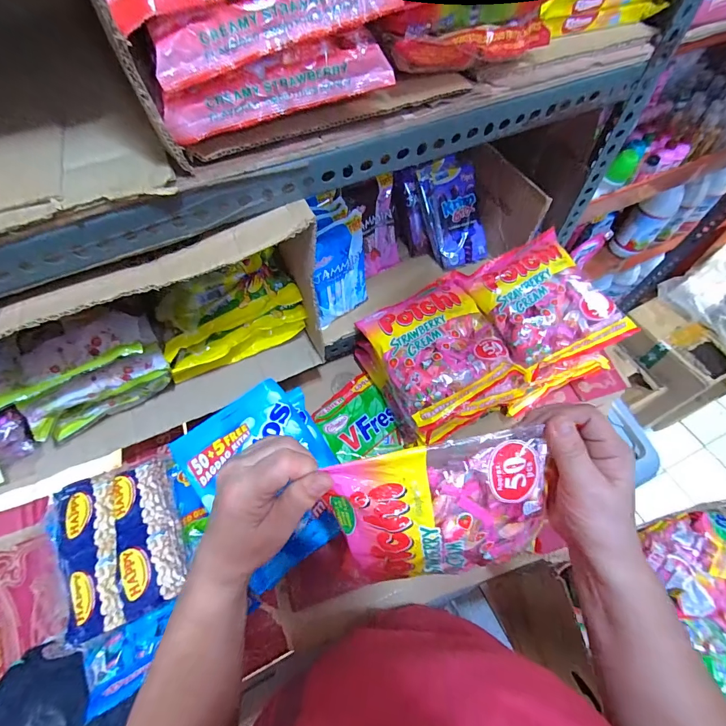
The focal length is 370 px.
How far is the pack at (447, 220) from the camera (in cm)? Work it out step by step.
Endpoints: (443, 158), (462, 266)
Physical span ≈ 17.1 cm
Span in the image = √((462 - 443)² + (266 - 158)²) = 110 px
Distance from the camera = focal length · physical span / span in the image = 370 · 17.1 / 110 = 57.5 cm
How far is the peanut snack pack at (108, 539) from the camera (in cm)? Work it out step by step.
Endpoints: (104, 473), (131, 621)
Physical span ≈ 15.6 cm
Span in the image = √((131 - 104)² + (621 - 473)²) = 150 px
Distance from the camera = focal length · physical span / span in the image = 370 · 15.6 / 150 = 38.5 cm
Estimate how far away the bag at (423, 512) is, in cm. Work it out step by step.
Endpoints: (325, 498), (547, 453)
Physical span ≈ 17.5 cm
Span in the image = √((547 - 325)² + (498 - 453)²) = 227 px
Distance from the camera = focal length · physical span / span in the image = 370 · 17.5 / 227 = 28.5 cm
